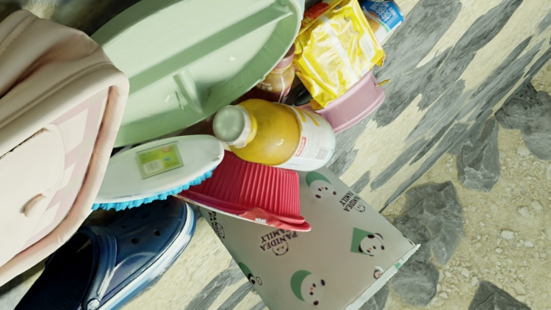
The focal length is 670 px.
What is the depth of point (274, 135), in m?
0.68
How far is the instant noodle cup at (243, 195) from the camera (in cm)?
80.1
